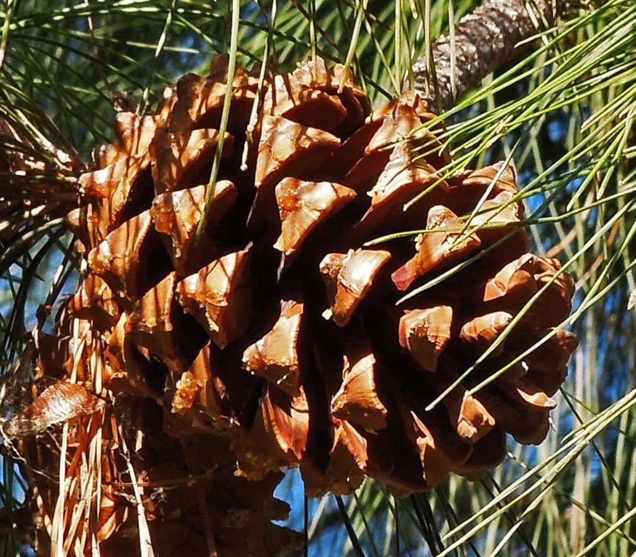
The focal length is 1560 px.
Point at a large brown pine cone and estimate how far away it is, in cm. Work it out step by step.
Location: (307, 299)
Edges: (74, 230), (562, 368)
Apparent size = √((562 − 74)² + (368 − 230)²) = 507 px
Actual size ≈ 18.0 cm
Distance from the camera = focal length × actual size / apparent size = 1560 × 18.0 / 507 = 55.4 cm
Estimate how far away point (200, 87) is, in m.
0.576
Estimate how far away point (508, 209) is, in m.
0.542
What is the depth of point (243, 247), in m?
0.564
